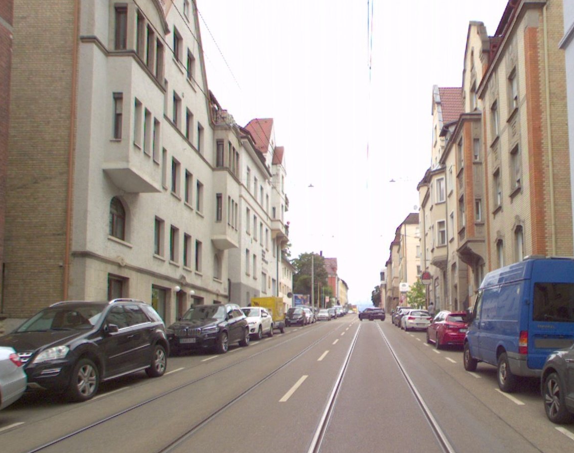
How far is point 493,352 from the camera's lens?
8.75 m

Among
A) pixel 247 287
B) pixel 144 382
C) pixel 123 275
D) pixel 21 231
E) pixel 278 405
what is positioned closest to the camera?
pixel 278 405

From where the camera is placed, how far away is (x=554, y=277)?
24.7ft

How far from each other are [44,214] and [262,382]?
1100 centimetres

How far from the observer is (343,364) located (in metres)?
12.3

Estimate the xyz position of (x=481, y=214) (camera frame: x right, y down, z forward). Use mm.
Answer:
(9971, -633, 24145)

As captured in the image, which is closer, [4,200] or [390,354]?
[4,200]

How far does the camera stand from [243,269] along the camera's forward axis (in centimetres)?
3670

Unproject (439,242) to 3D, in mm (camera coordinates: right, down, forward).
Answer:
(11497, 1079, 35593)

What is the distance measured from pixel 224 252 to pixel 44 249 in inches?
603

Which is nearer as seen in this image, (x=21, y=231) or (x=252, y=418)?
(x=252, y=418)

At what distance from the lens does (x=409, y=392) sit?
317 inches

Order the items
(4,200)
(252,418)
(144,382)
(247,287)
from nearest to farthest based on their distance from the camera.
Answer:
(252,418) → (144,382) → (4,200) → (247,287)

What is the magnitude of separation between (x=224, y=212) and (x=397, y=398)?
23220mm

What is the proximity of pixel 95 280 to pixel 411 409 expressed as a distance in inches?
527

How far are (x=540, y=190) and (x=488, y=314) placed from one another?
924cm

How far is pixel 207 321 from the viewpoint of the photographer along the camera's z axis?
54.5 feet

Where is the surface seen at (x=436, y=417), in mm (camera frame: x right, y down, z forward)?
(2022, 2529, 6084)

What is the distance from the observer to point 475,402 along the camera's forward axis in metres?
6.99

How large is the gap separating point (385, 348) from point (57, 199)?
11946 millimetres

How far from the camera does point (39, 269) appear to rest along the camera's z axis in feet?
55.8

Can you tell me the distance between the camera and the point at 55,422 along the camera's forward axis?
271 inches

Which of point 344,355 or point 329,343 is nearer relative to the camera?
point 344,355
